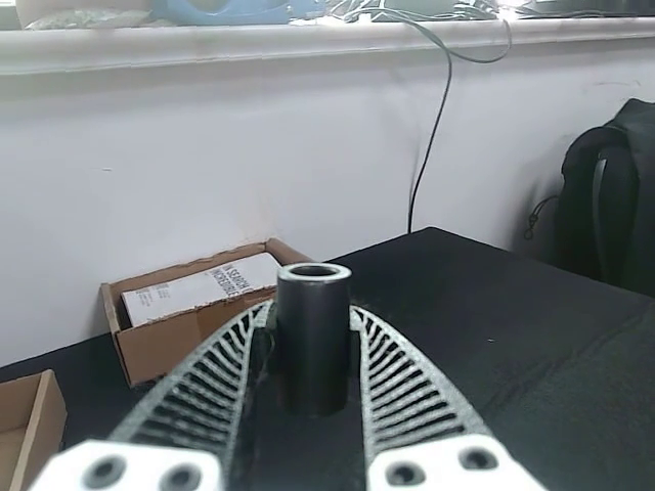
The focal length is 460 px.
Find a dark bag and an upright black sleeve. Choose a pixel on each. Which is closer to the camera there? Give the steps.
Dark bag: pixel (609, 195), depth ≈ 65.6 cm
Upright black sleeve: pixel (314, 339), depth ≈ 11.9 cm
Comparison: 11.9 < 65.6
Closer: upright black sleeve
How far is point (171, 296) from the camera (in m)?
0.459
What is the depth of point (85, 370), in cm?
41.7
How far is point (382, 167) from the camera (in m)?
0.615
